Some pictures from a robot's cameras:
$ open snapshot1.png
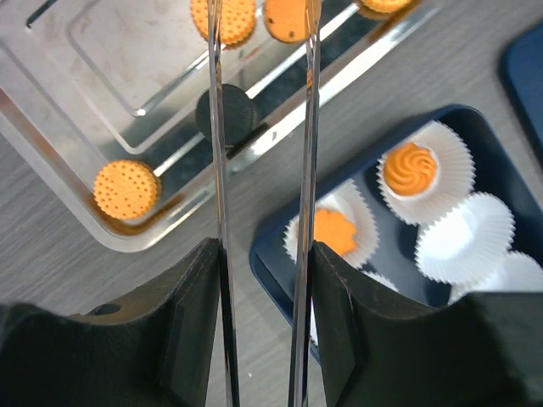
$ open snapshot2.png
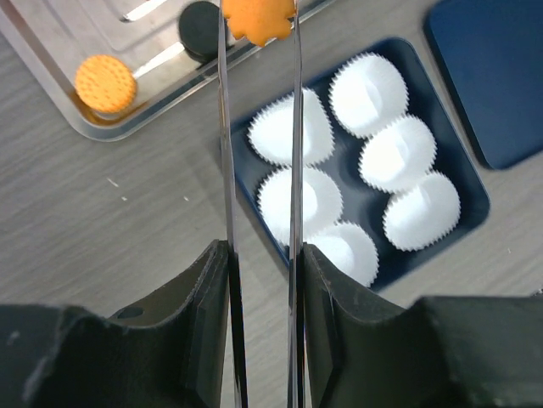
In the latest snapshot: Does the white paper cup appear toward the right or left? Right.
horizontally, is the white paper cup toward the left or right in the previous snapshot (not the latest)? Right.
